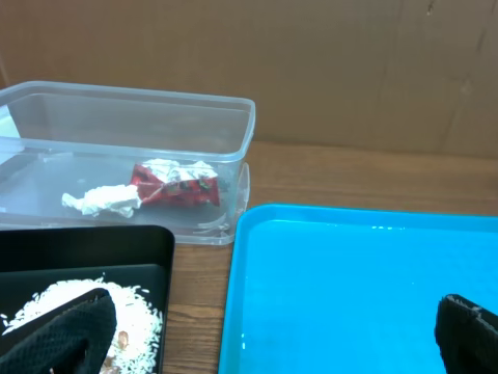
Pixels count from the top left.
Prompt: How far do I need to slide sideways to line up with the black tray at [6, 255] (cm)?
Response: 24.7 centimeters to the left, roughly.

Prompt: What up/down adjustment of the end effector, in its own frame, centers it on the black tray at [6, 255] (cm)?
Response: The gripper's vertical error to the black tray at [6, 255], expressed in its own frame, is 11.7 centimeters down.

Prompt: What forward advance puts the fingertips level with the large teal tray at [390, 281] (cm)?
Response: 19.3 centimeters more.

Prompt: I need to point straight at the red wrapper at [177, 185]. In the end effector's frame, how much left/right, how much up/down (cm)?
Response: Move the gripper 10.1 centimeters to the left and 7.7 centimeters down.

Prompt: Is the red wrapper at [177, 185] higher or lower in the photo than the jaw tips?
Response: The red wrapper at [177, 185] is higher in the photo.

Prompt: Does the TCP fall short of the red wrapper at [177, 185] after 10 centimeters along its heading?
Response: Yes

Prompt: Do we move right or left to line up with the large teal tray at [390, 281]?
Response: From what I can see, right.

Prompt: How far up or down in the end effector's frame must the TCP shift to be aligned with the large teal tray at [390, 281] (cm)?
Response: Shift 16.1 centimeters down.

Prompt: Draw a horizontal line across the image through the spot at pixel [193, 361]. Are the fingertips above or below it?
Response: The fingertips appear above the spot at pixel [193, 361] in the image.

